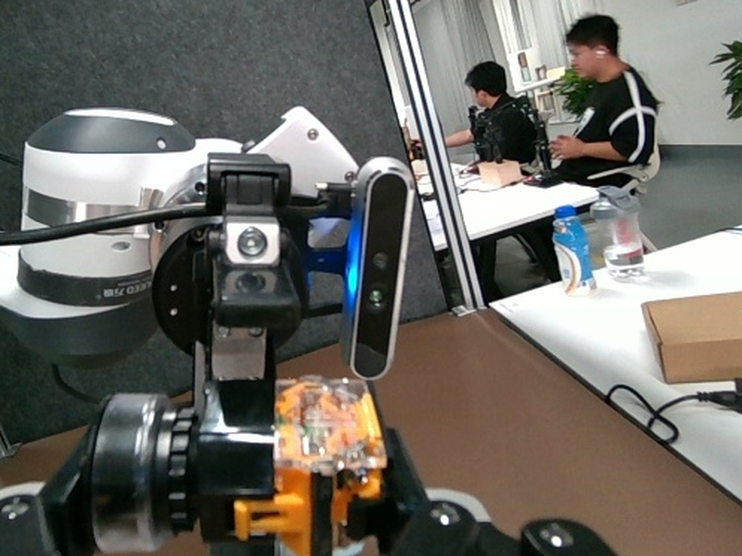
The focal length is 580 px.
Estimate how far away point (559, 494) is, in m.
0.71
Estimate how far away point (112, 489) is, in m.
0.12
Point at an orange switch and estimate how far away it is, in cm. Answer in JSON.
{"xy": [321, 455], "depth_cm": 12.2}
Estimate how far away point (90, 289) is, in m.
0.31
